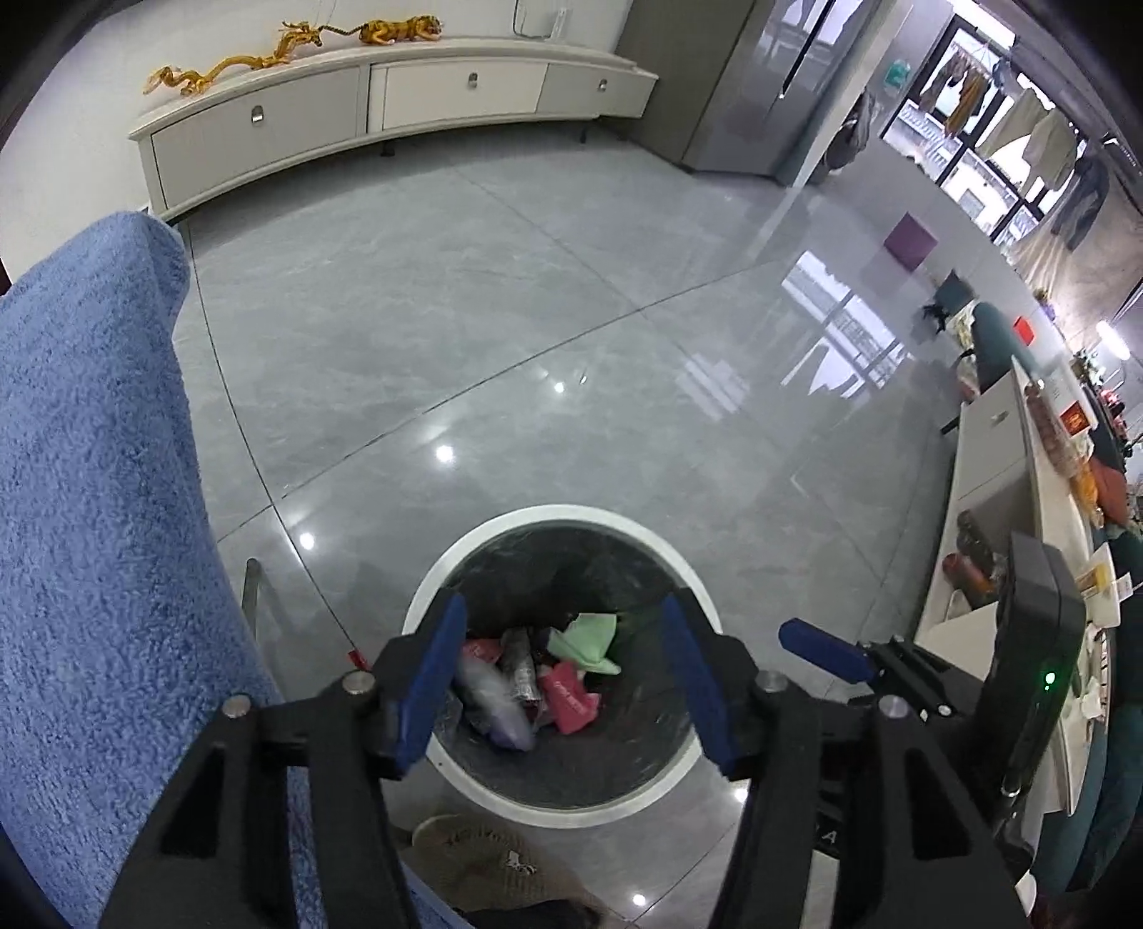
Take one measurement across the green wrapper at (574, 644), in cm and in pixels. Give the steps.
True size ≈ 6.7 cm
Opposite edges: (546, 644), (611, 644)
Size in pixels = 611 - 546 = 65 px
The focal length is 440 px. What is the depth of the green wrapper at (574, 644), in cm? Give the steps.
Depth = focal length * true size / size in pixels = 440 * 6.7 / 65 = 45.4 cm
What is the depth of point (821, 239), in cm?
161.1
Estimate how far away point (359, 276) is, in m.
0.765
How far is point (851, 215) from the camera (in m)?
2.213
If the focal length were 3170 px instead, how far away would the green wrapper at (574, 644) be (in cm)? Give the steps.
Depth = focal length * true size / size in pixels = 3170 * 6.7 / 65 = 326.8 cm
